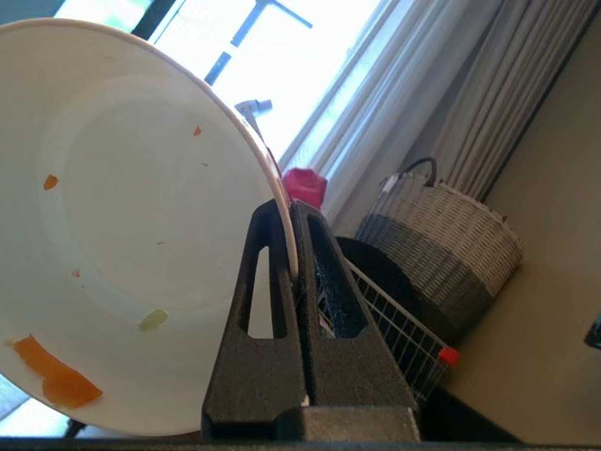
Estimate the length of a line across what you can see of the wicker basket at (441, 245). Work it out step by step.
True size: about 38.4 cm
Edge pixels: (384, 184), (493, 300)
Size in pixels = sqrt((493 - 384)^2 + (300 - 184)^2) = 159 px
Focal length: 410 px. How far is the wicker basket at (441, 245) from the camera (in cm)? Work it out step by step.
Distance = focal length * true size / size in pixels = 410 * 38.4 / 159 = 99.0 cm
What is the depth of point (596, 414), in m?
0.672
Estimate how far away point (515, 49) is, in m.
1.260
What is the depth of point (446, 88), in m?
1.289
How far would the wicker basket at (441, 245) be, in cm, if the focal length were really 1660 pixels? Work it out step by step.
Distance = focal length * true size / size in pixels = 1660 * 38.4 / 159 = 400.9 cm
